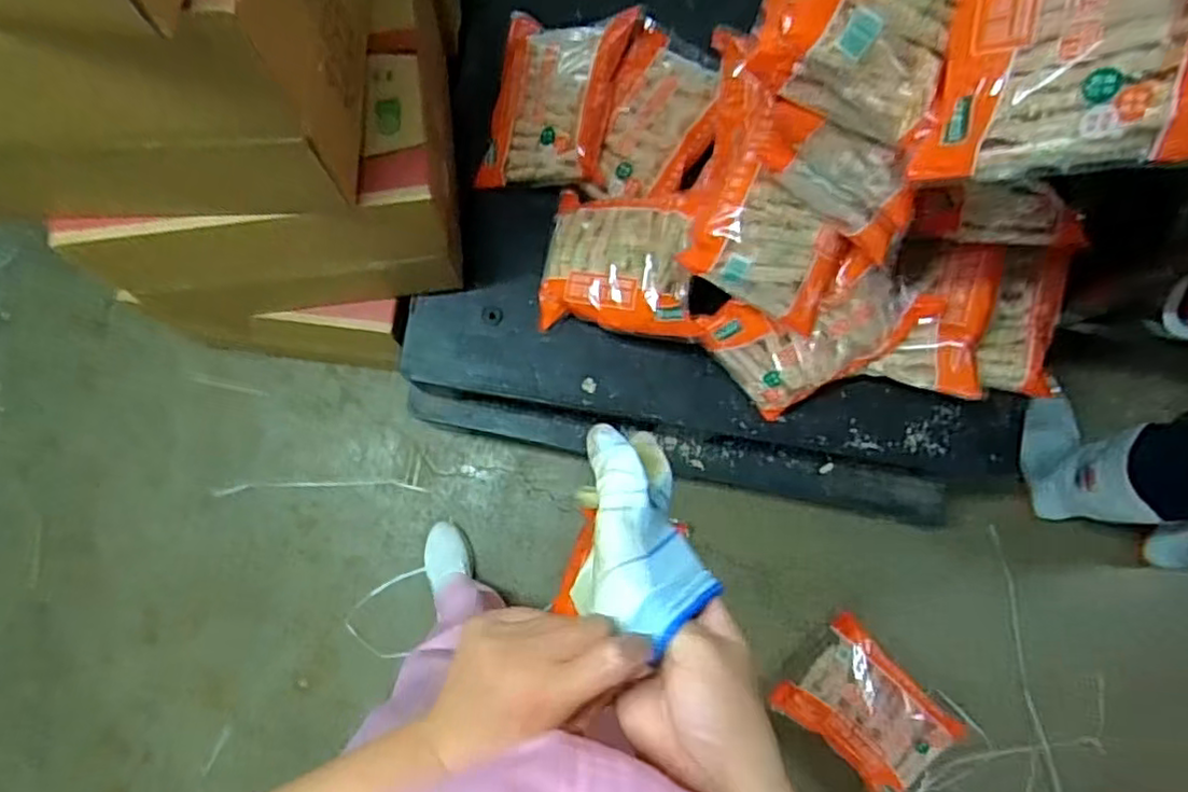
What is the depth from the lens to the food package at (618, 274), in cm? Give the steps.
Edges: (540, 281), (692, 280)
Physical size parallel to the image plane: about 24.1 cm
Apparent size = sqrt((692 - 540)^2 + (281 - 280)^2) = 152 px
Focal length: about 700 px
Depth = focal length * physical size / apparent size = 700 * 24.1 / 152 = 111.0 cm
